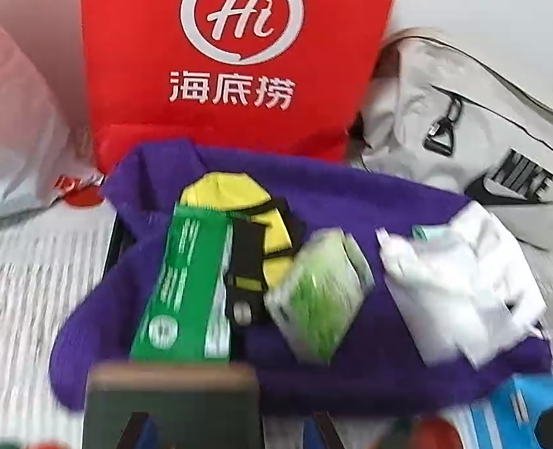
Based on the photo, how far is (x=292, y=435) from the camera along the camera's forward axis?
0.21 m

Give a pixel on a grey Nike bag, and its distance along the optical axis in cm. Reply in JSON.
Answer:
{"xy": [488, 145], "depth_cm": 37.3}

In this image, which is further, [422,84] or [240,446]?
[422,84]

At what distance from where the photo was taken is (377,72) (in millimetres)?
414

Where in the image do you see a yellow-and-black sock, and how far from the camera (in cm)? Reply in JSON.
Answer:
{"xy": [263, 218], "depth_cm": 30.0}

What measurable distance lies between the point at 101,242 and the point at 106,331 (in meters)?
0.11

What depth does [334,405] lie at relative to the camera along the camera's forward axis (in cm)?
21.6

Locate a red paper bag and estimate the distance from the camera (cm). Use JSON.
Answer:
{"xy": [236, 7], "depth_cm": 26.2}

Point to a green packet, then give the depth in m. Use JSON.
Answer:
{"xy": [184, 284], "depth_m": 0.242}

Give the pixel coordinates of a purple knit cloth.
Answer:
(336, 377)

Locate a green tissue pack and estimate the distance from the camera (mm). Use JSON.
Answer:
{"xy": [321, 291], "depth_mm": 239}

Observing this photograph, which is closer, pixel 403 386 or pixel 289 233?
pixel 403 386

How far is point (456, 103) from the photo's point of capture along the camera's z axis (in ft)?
1.21

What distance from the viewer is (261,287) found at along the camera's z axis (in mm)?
246

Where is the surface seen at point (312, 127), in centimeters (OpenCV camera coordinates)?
(3.2, -8.6, 34.8)

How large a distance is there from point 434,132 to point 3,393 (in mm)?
418

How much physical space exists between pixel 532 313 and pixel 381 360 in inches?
5.77

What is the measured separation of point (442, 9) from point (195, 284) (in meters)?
0.45

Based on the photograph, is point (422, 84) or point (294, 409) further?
point (422, 84)

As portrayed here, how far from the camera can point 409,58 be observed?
14.50 inches

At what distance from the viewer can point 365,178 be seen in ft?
1.21

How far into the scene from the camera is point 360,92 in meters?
0.33

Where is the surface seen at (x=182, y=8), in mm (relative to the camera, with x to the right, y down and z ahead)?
(-59, -158, 254)
